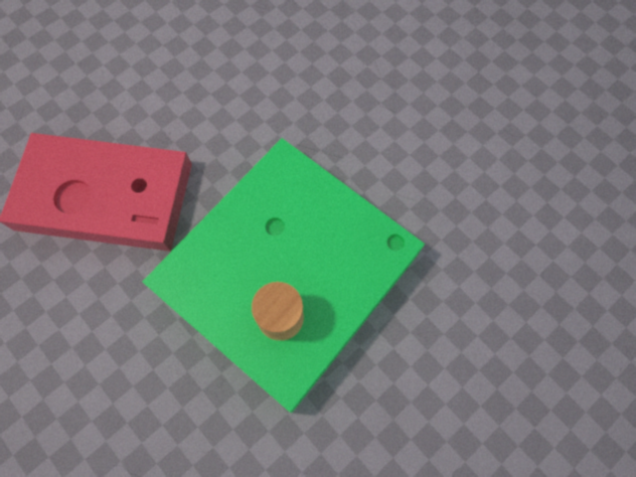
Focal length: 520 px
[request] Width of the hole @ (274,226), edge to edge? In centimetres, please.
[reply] Approximately 1.4 cm.
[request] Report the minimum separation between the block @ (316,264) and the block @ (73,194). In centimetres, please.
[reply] Approximately 1.2 cm.
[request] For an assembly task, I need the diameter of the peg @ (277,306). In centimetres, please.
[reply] Approximately 3.2 cm.
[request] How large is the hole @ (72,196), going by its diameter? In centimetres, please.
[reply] Approximately 2.8 cm.
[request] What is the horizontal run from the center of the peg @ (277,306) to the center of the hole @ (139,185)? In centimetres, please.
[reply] Approximately 15.2 cm.
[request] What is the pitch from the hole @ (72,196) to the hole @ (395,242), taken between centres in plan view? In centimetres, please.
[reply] Approximately 24.7 cm.
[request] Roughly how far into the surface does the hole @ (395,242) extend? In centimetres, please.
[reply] Approximately 0.5 cm.
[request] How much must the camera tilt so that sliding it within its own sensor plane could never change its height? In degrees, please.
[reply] Approximately 20 deg.
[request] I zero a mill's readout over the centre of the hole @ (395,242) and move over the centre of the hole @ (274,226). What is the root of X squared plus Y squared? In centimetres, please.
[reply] Approximately 8.9 cm.
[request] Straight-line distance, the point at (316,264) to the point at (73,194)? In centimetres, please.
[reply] Approximately 19.9 cm.
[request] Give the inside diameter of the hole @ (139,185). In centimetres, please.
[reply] Approximately 1.3 cm.
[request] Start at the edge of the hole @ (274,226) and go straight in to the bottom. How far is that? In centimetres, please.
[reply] Approximately 0.5 cm.
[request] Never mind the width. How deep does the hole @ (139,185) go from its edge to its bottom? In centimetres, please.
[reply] Approximately 1.2 cm.
